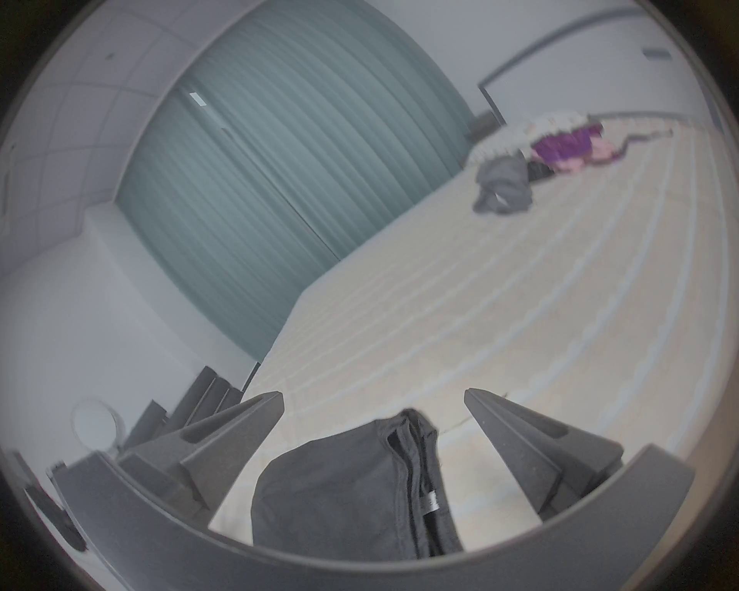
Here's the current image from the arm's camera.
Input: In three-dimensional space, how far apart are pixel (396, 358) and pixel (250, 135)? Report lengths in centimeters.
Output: Roughly 187.8cm
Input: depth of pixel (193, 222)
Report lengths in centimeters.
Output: Roughly 143.3cm
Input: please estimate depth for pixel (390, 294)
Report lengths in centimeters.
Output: Roughly 52.4cm
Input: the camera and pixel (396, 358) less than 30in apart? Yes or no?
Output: Yes
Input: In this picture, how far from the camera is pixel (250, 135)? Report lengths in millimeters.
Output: Roughly 1157mm
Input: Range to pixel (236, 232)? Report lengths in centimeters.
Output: Roughly 152.1cm
